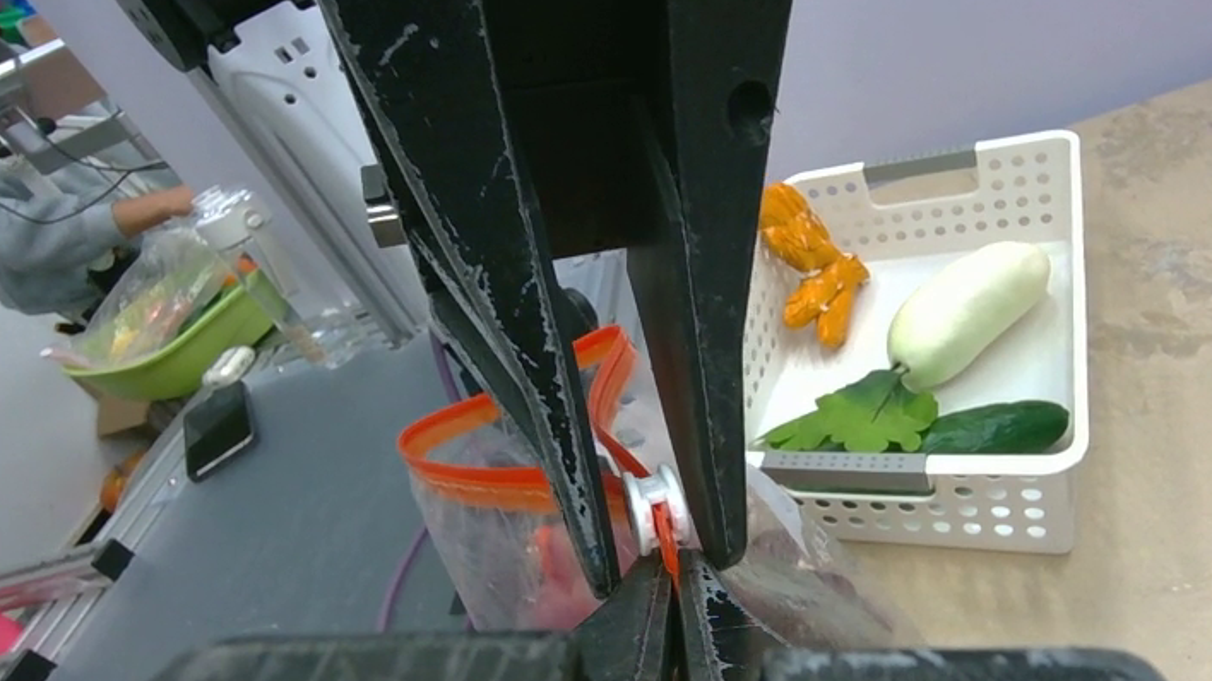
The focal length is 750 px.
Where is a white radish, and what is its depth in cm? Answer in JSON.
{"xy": [983, 291], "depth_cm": 45.0}
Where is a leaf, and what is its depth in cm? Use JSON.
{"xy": [872, 418], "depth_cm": 41.2}
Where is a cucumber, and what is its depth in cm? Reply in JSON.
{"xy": [1012, 426], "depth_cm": 39.2}
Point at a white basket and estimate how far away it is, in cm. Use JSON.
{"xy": [997, 505], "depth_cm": 34.2}
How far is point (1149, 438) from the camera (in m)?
0.394
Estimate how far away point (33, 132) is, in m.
1.045
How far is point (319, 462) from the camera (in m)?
0.680
